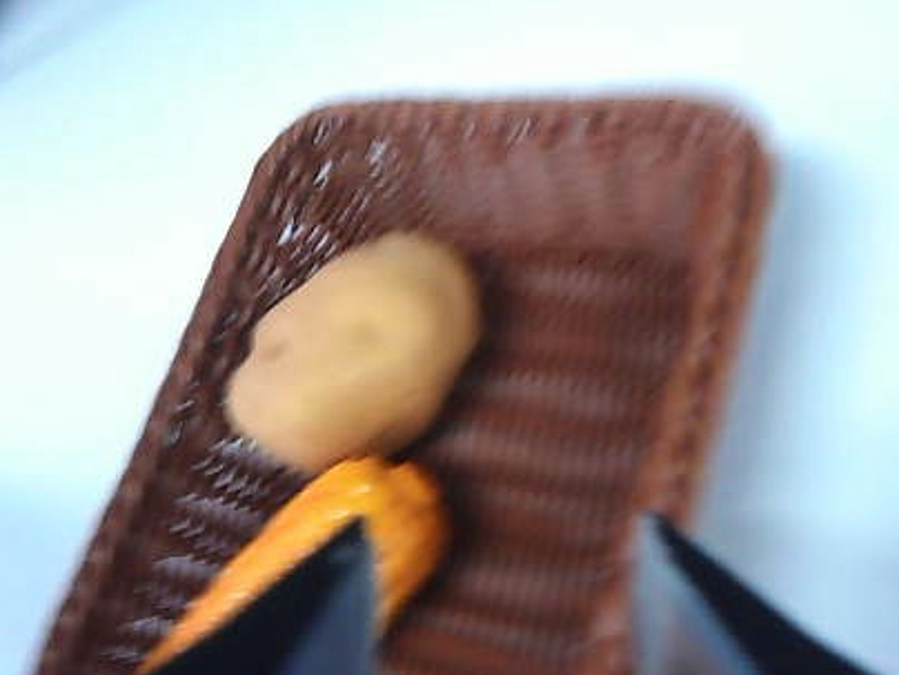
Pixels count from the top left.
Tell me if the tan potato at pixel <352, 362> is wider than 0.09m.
No.
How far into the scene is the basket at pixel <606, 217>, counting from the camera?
I'd estimate 0.355m.
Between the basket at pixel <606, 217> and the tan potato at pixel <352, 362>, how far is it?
The distance is about 0.106m.
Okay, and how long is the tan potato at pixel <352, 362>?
I make the tan potato at pixel <352, 362> about 0.087m.
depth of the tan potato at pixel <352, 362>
About 0.313m from the camera.
